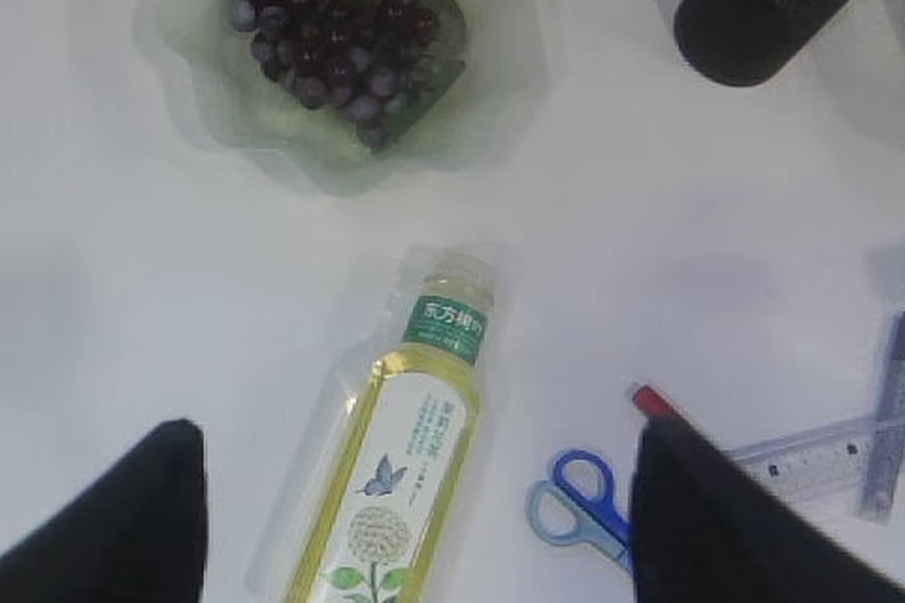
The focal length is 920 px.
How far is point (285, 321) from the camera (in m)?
0.518
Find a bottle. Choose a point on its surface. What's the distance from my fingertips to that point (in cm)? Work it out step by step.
Where the fingertips would meet: at (422, 482), depth ≈ 12.0 cm
Bottle: at (368, 553), depth ≈ 42.2 cm
Forward = object depth - fingertip depth = 42.2 - 12.0 = 30.2 cm
Right of the fingertips ≈ -1.9 cm
Down from the fingertips ≈ 11.1 cm
Straight-line distance = √(forward² + right² + down²) = √(30.2² + (-1.9)² + 11.1²) = 32.2 cm
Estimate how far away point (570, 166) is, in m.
0.577
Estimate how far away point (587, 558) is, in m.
0.496
